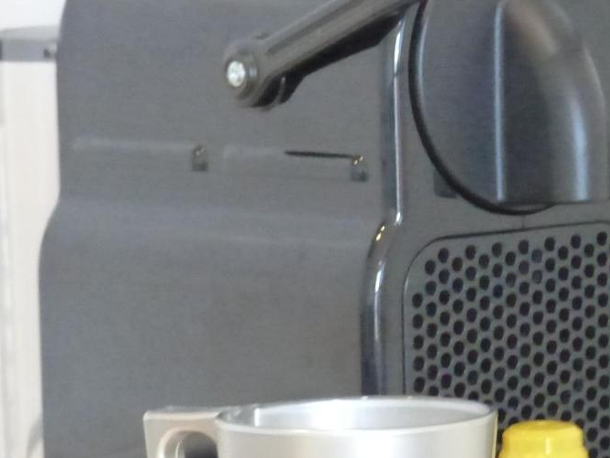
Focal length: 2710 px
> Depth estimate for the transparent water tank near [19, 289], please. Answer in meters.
0.979 m.
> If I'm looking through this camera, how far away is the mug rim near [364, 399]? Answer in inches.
30.1 in.
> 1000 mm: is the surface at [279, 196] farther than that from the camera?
Nope.
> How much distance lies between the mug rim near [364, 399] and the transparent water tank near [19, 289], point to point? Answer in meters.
0.253 m.
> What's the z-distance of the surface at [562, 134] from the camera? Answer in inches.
31.4 in.
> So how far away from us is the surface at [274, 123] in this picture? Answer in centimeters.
82.3 cm.
